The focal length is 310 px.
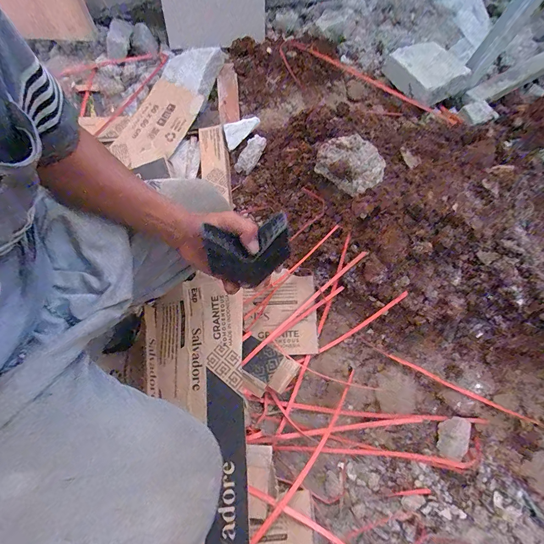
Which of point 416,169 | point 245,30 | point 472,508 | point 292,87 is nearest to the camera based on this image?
point 472,508

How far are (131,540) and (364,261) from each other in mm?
581

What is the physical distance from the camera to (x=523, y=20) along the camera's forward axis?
109.8cm

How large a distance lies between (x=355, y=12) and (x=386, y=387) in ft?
4.278

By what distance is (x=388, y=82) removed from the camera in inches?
42.92

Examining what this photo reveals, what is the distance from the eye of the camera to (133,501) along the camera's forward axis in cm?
24.1

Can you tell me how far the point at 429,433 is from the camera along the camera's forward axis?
0.605 meters

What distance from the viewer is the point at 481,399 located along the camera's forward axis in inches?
24.65

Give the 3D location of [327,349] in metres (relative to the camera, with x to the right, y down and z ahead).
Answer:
(0.122, 0.169, 0.684)

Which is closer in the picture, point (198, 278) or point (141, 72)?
point (198, 278)

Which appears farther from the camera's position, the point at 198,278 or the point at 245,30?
the point at 245,30

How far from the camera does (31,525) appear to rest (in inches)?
8.98

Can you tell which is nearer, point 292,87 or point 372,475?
point 372,475

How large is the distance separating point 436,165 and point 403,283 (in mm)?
359

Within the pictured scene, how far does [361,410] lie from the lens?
61.9cm

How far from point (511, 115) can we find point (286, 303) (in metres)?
0.967

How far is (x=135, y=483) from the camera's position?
0.811 feet

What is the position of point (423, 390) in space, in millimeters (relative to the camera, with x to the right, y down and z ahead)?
(310, 244, 640)

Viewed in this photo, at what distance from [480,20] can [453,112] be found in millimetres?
525

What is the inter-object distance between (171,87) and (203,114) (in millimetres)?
120

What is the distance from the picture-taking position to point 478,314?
66.0cm

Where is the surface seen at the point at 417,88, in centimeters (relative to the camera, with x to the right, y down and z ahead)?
(46.0, -58.2, 98.7)

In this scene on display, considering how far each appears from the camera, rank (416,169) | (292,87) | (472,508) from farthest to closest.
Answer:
1. (292,87)
2. (416,169)
3. (472,508)
